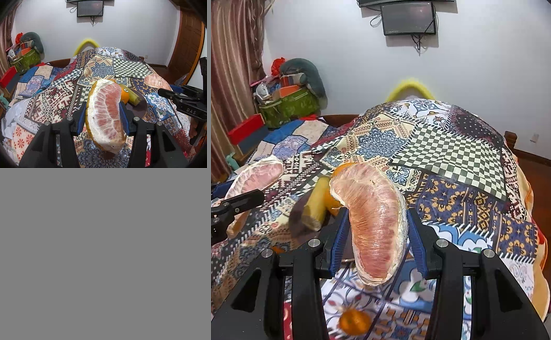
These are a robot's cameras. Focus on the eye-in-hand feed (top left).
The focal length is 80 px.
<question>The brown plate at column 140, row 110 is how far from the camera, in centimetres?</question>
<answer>23 centimetres or so.</answer>
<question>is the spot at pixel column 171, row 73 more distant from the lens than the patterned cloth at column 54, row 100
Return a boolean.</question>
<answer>True</answer>
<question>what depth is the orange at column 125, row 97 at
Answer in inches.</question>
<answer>9 inches or so.</answer>
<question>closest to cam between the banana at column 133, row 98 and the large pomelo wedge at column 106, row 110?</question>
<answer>The large pomelo wedge is closest.</answer>
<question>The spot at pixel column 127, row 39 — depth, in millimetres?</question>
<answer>It's roughly 1258 millimetres from the lens.</answer>
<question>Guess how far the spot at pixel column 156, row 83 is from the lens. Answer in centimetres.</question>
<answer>About 16 centimetres.</answer>
